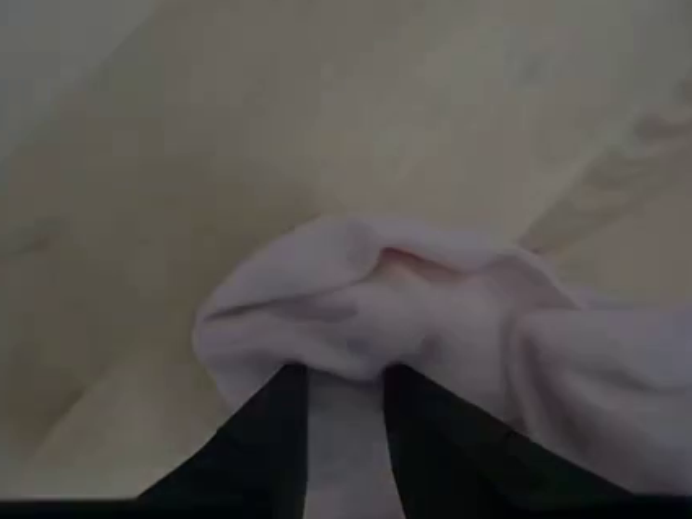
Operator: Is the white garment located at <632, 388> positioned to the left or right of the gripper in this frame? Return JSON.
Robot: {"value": "right"}
